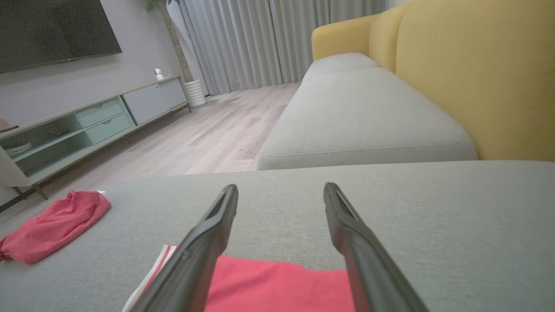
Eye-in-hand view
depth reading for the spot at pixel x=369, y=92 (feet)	3
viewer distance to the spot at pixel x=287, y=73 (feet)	11
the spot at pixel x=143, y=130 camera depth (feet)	9
